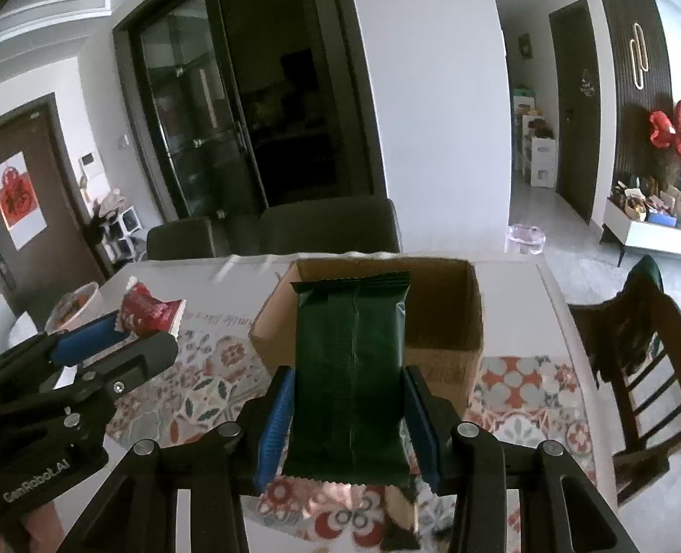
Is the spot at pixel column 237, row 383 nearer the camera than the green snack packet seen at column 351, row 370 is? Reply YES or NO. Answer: NO.
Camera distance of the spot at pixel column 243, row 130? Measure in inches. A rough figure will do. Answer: 57 inches.
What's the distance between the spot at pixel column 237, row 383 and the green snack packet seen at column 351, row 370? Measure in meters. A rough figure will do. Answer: 0.39 meters.
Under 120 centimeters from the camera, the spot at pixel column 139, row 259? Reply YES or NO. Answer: NO.
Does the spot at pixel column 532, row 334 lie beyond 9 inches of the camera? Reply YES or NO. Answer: YES.
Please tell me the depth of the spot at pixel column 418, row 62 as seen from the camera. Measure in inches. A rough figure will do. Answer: 38 inches.
